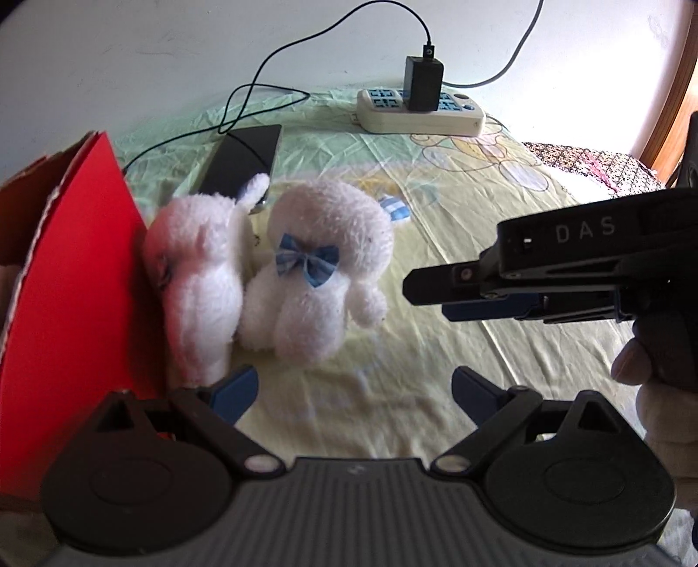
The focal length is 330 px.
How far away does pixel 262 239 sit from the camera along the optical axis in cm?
25.0

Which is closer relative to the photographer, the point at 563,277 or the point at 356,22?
the point at 563,277

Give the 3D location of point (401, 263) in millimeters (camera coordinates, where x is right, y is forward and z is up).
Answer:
(31, 243, 20)

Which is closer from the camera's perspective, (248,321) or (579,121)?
(248,321)

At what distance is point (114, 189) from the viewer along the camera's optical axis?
147 mm

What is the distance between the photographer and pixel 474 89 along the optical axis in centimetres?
53.0

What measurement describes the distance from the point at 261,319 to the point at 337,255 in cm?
5.6

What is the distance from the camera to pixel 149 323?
0.572 feet

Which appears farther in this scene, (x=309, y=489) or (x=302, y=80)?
(x=302, y=80)

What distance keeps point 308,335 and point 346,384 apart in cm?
4.2

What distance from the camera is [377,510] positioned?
1.85 inches

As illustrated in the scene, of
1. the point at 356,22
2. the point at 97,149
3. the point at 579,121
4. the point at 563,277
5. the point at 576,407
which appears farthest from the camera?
the point at 579,121

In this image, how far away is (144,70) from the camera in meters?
0.327

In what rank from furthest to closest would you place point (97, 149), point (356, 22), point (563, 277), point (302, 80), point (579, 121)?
point (579, 121) > point (302, 80) > point (356, 22) > point (97, 149) > point (563, 277)

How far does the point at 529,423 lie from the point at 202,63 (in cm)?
55.6

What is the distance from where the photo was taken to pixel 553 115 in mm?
613

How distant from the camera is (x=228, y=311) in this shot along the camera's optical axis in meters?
0.157

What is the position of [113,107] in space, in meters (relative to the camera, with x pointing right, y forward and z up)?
(-0.398, 0.347, 0.295)

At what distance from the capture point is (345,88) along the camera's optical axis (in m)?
0.463

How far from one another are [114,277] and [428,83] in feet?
1.175

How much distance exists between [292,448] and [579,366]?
0.668 feet

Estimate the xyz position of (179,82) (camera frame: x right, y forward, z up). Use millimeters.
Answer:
(-279, 370, 323)

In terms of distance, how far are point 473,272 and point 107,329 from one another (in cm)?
17.2
